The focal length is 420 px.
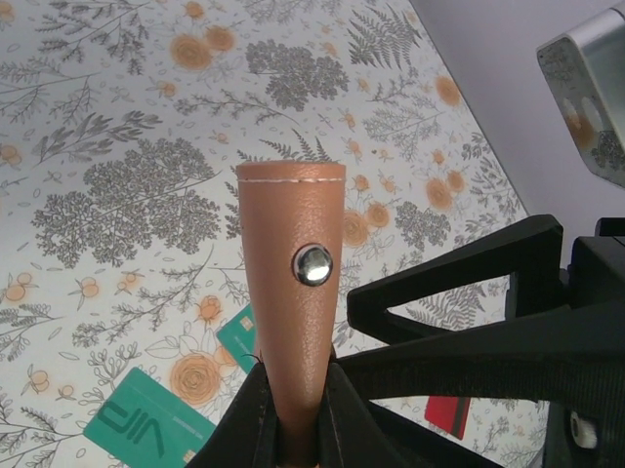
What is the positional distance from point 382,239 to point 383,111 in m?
0.17

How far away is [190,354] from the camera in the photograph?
0.33 m

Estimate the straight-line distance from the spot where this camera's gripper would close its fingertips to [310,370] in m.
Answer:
0.02

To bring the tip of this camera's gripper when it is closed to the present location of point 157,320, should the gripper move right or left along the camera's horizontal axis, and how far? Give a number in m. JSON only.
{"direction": "left", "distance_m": 0.117}

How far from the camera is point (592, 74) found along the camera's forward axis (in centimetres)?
9.7

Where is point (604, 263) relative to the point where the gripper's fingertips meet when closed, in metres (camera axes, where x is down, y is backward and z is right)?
(-0.027, -0.015, 0.077)

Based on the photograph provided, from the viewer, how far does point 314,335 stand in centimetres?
7.4

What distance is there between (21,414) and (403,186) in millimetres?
417

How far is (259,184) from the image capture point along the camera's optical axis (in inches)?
2.64

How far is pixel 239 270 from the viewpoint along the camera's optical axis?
14.49 inches

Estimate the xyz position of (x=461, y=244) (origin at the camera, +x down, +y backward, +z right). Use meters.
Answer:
(0.012, -0.522, 0.179)

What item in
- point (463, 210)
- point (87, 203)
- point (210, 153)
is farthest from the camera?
point (463, 210)

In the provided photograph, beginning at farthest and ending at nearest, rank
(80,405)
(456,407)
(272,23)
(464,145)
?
(464,145) > (272,23) > (456,407) > (80,405)

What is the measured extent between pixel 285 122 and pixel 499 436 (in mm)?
406

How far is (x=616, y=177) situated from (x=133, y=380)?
12.13 inches

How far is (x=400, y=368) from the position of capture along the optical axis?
4.12 inches

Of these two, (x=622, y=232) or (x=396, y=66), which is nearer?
(x=622, y=232)

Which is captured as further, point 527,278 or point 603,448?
point 527,278

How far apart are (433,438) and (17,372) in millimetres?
278

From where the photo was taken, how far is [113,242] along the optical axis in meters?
0.32

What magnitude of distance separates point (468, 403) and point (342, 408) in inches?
17.40

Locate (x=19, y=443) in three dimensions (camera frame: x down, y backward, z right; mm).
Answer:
(134, -258, -188)

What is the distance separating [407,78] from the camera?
566mm

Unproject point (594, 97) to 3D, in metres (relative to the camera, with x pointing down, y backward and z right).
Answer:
(-0.032, -0.101, 0.065)

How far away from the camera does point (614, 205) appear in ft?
1.96

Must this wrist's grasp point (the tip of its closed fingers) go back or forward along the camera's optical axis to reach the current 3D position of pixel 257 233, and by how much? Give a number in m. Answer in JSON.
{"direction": "back", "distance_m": 0.026}

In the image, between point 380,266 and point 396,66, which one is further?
point 396,66
